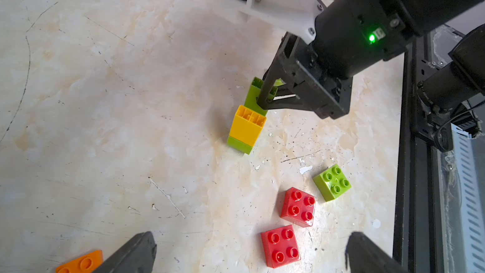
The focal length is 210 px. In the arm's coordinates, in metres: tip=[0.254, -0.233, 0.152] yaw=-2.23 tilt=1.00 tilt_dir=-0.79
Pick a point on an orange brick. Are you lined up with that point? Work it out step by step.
Orange brick: at (74, 267)
Where the gripper would land if lowered straight down: (220, 250)
Gap right in the image: about -0.124 m
Gap up in the image: about -0.013 m
Image right, in the arm's axes = (cos(yaw), sin(yaw)) = (cos(-2.23), sin(-2.23)) = (-0.612, -0.790)
Image up, in the arm's axes = (-sin(yaw), cos(yaw)) = (0.790, -0.612)
Move = gap right * image right + gap up * image up = -0.124 * (-0.612, -0.790) + (-0.013) * (0.790, -0.612) = (0.066, 0.106) m
New position = tip + move = (0.254, -0.233) + (0.066, 0.106) = (0.320, -0.127) m
Length of the move = sqrt(0.066^2 + 0.106^2) = 0.125 m
Lined up (within 0.02 m)? 0.125 >= 0.02, so no
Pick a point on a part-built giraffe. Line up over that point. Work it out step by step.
Part-built giraffe: at (248, 129)
Where the gripper would land if lowered straight down: (220, 250)
Gap right in the image: about 0.020 m
Gap up in the image: about 0.107 m
Image right, in the arm's axes = (cos(yaw), sin(yaw)) = (cos(-2.23), sin(-2.23)) = (-0.612, -0.790)
Image up, in the arm's axes = (-sin(yaw), cos(yaw)) = (0.790, -0.612)
Move = gap right * image right + gap up * image up = 0.020 * (-0.612, -0.790) + 0.107 * (0.790, -0.612) = (0.072, -0.081) m
New position = tip + move = (0.254, -0.233) + (0.072, -0.081) = (0.326, -0.314) m
Length of the move = sqrt(0.072^2 + (-0.081)^2) = 0.108 m
Lined up already (within 0.02 m)? 0.108 >= 0.02, so no
